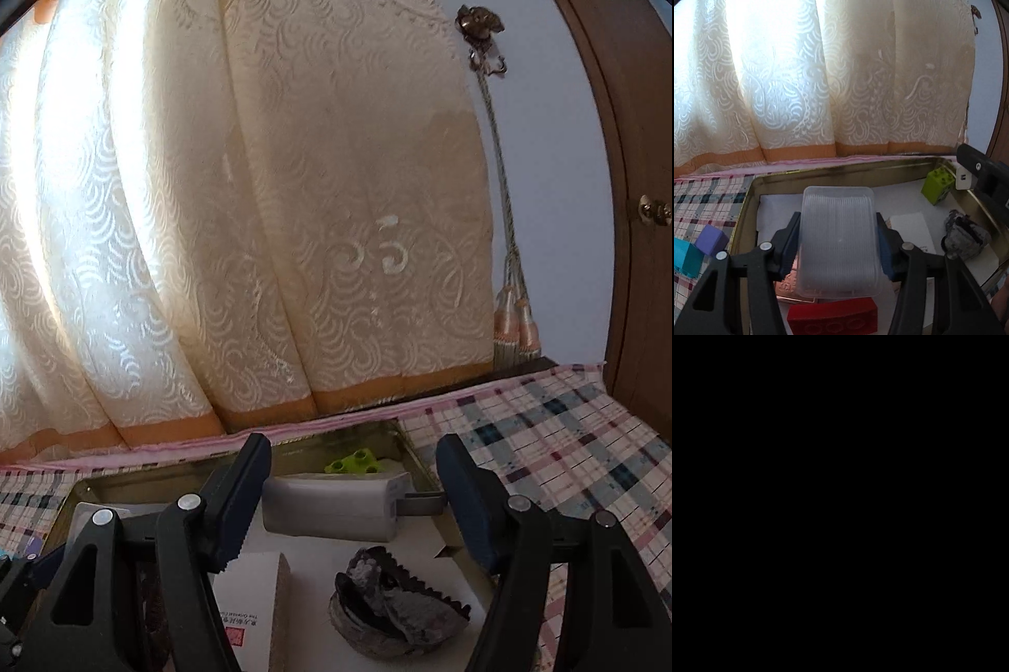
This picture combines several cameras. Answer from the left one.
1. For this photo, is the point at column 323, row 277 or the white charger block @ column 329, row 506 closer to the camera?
the white charger block @ column 329, row 506
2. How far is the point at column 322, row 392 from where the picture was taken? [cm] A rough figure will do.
32 cm
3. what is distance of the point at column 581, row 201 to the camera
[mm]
337 mm
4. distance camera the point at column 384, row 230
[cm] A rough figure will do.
25 cm
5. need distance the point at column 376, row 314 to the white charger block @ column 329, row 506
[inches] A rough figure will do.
8 in
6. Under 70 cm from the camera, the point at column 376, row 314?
yes
